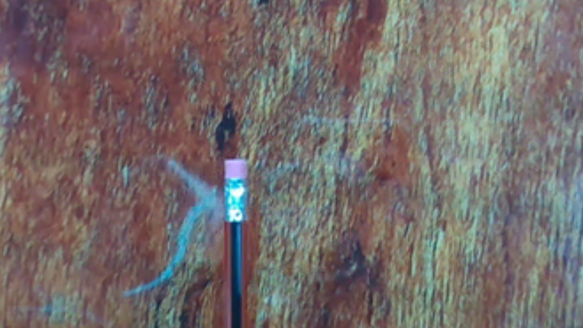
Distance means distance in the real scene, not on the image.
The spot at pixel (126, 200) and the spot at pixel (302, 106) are 8 centimeters apart.
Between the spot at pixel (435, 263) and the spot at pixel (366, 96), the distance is 7 centimeters.
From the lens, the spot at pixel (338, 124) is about 31 centimeters away.
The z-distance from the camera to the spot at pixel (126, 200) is 31 centimeters.
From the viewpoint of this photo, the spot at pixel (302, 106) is 31 centimeters away.
